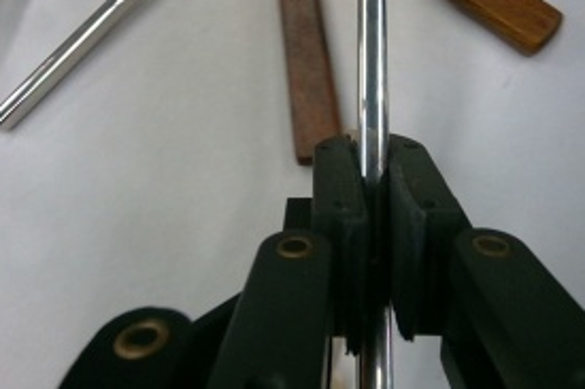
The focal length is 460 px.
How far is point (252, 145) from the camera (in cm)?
15.6
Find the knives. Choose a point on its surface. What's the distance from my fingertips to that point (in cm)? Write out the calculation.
Where the fingertips would meet: pixel (366, 171), depth: about 11.4 cm
Knives: pixel (303, 35), depth: about 15.2 cm
Forward = object depth - fingertip depth = 15.2 - 11.4 = 3.8 cm
Right of the fingertips: about -1.7 cm
Down from the fingertips: about -4.2 cm
Straight-line distance = sqrt(forward^2 + right^2 + down^2) = sqrt(3.8^2 + (-1.7)^2 + (-4.2)^2) = 5.9 cm
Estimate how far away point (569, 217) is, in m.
0.137
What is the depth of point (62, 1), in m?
0.180
